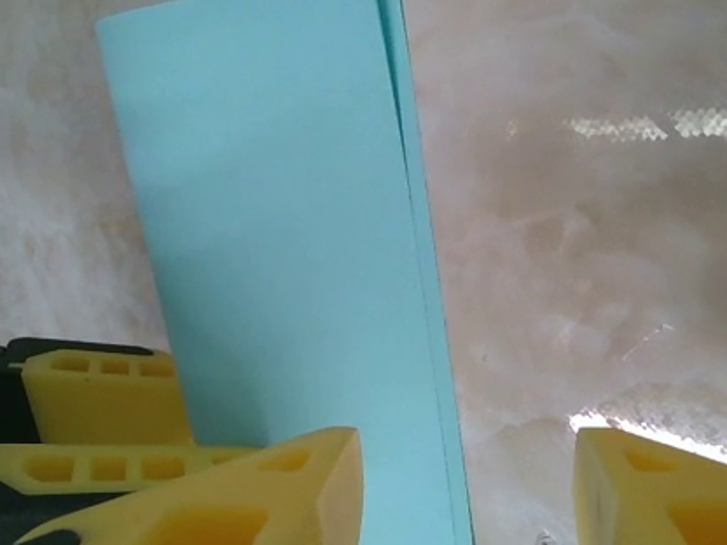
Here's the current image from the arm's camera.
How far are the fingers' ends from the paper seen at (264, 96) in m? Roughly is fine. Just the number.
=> 0.10
